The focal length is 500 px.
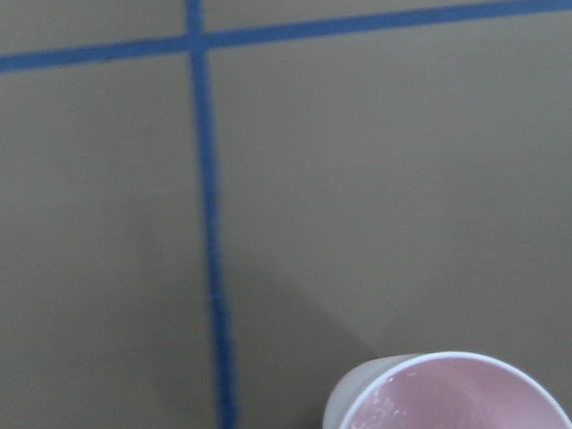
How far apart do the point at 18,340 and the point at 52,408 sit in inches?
1.48

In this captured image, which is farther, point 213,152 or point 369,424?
point 213,152

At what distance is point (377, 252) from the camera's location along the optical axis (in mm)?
263

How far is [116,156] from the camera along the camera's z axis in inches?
10.49

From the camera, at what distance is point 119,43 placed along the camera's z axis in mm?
278

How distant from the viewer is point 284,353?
25.4cm

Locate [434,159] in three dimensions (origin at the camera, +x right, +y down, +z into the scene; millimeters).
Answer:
(81, -30, 273)

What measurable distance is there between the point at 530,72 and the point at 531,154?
0.049m

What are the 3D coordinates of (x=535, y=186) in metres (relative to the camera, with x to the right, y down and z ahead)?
(0.136, -0.015, 0.272)

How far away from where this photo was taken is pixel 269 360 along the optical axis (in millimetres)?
253

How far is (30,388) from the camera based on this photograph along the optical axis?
251mm

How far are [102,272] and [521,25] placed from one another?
0.884 feet

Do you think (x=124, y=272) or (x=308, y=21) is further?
(x=308, y=21)

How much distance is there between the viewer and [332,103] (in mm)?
276

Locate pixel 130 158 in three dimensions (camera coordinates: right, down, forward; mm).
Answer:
(-82, -30, 266)

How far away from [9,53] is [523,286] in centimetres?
30.1

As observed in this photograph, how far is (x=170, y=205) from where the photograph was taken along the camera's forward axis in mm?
263

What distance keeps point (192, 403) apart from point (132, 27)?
0.662 ft

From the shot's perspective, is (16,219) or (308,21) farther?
(308,21)

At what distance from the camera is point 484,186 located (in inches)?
10.68

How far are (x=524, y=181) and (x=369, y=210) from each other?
87mm
